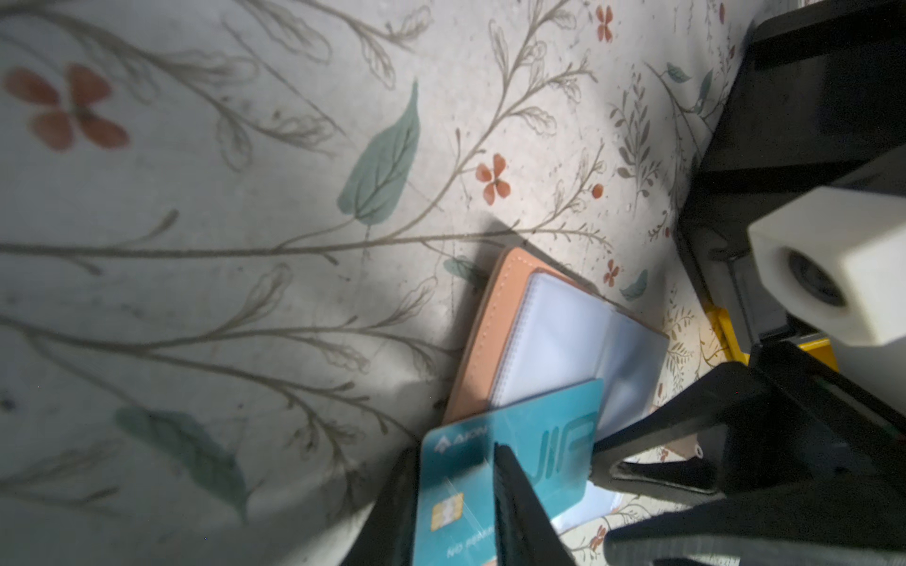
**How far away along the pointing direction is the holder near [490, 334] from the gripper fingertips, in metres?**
0.019

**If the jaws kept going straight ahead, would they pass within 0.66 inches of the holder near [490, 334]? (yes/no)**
No.

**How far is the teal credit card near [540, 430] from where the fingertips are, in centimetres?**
4.0

